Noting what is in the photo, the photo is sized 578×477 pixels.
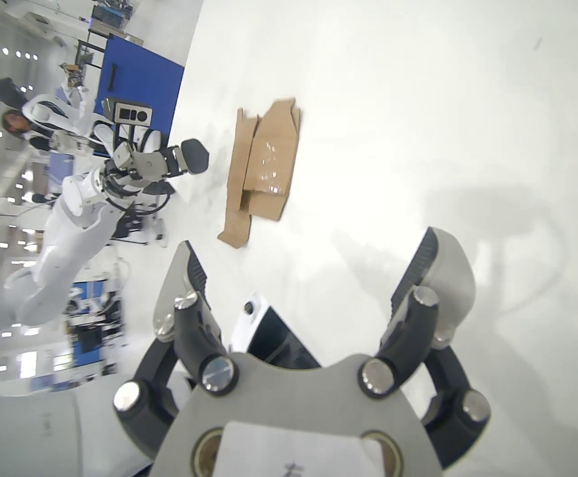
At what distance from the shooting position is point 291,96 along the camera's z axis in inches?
11.92

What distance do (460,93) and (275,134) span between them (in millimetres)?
215

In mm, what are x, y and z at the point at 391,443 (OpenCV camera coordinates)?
(22, 48, 46)

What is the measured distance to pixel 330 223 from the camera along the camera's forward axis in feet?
0.809

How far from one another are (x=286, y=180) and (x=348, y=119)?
0.342ft

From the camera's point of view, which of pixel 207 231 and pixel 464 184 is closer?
pixel 464 184

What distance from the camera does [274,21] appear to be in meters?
0.341

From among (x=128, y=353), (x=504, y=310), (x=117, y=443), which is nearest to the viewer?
(x=504, y=310)

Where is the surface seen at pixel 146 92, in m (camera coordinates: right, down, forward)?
(-0.811, -0.745, 1.130)

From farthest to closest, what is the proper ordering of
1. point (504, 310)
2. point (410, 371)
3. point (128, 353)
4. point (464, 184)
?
point (128, 353)
point (464, 184)
point (504, 310)
point (410, 371)

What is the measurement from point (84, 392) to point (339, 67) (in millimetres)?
631

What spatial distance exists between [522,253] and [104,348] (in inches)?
270.74

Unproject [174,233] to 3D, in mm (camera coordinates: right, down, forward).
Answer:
(-1450, 55, 2595)

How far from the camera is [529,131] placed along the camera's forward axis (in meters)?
0.141

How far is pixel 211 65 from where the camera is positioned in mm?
488

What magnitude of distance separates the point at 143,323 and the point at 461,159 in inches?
178.74

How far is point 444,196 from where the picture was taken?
17.5 centimetres

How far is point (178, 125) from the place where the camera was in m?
0.604

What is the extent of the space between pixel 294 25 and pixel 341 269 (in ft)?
1.169

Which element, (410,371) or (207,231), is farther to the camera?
(207,231)

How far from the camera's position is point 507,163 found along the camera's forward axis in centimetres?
14.9

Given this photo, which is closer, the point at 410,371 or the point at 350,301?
the point at 410,371

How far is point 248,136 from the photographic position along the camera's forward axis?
354mm
